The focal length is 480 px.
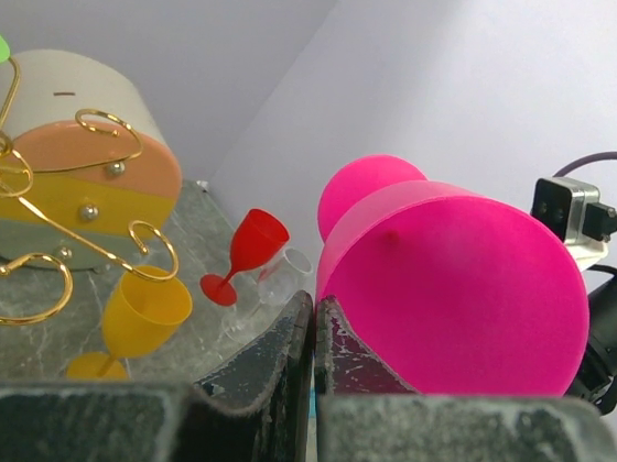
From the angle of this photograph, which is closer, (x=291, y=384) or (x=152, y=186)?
(x=291, y=384)

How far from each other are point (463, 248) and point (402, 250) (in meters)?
0.023

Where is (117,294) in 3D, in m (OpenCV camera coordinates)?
(-0.198, 0.066, 0.505)

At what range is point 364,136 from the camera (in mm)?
960

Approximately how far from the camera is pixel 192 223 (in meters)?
0.978

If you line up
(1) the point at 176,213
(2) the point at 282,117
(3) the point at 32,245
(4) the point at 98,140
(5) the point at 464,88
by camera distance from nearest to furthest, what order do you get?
(4) the point at 98,140 → (3) the point at 32,245 → (5) the point at 464,88 → (1) the point at 176,213 → (2) the point at 282,117

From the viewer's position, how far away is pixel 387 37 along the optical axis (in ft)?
3.023

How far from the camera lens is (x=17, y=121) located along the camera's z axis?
0.529 m

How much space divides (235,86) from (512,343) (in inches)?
35.43

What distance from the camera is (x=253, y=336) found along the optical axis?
2.775 ft

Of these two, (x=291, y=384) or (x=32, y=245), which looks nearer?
(x=291, y=384)

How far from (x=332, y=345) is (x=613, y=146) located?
0.835 meters

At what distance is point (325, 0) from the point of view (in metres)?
0.936

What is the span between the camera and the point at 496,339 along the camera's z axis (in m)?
0.163

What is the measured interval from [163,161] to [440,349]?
518 mm

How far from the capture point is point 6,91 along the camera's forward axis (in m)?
0.564

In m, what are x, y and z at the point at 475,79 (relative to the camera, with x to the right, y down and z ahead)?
(0.303, -0.274, 0.847)
